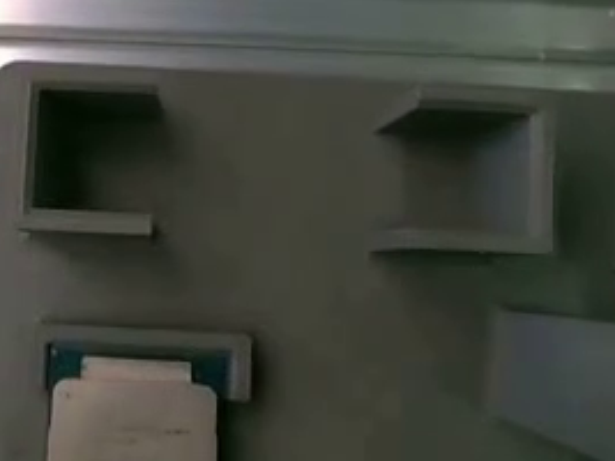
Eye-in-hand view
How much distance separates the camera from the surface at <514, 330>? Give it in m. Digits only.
0.25

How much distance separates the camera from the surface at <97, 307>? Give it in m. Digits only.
0.24

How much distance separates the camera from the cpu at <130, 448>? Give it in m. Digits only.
0.23

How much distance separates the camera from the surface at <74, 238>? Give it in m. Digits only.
0.24

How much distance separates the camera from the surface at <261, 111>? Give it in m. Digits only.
0.25

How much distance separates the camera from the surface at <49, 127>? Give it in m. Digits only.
0.22

